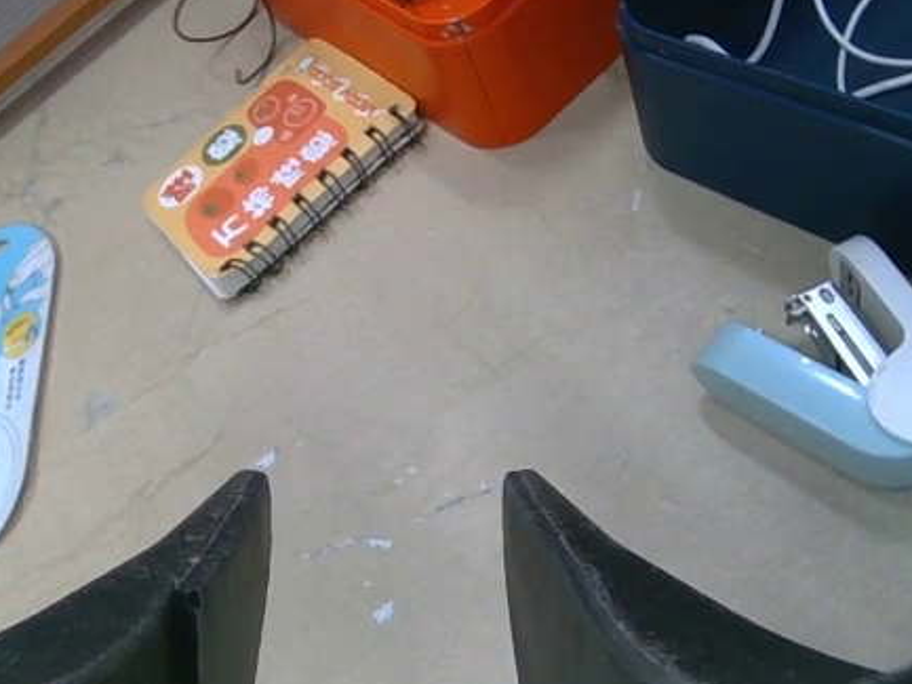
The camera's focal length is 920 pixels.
Prompt: What forward distance along the approach axis separates the fingertips from the orange tray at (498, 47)? Answer in a sentence.
Response: In the gripper's forward direction, the gap from the tips to the orange tray measures 19.3 cm.

Prompt: Checking alignment with the small notebook: does the arm go left or right? Answer in a sentence.
Response: To center on the small notebook, the arm must translate left.

Prompt: Suppose you drive the end effector forward by 10 cm. Would you still come up short of the small notebook?
Response: Yes

